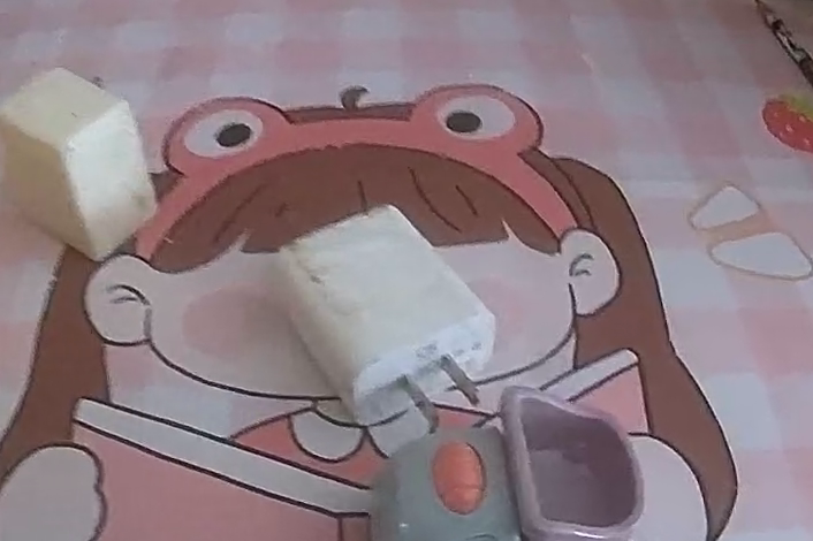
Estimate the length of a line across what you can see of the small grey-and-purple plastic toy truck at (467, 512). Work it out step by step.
True size ~ 5.8 cm
Edge pixels: (372, 522), (642, 494)
Size in pixels = sqrt((642 - 372)**2 + (522 - 494)**2) = 271 px
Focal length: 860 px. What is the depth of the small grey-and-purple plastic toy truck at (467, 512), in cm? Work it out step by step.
Depth = focal length * true size / size in pixels = 860 * 5.8 / 271 = 18.4 cm
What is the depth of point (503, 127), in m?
0.312
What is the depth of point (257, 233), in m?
0.277
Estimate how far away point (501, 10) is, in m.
0.366
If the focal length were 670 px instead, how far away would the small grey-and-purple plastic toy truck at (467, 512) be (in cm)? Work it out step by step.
Depth = focal length * true size / size in pixels = 670 * 5.8 / 271 = 14.3 cm
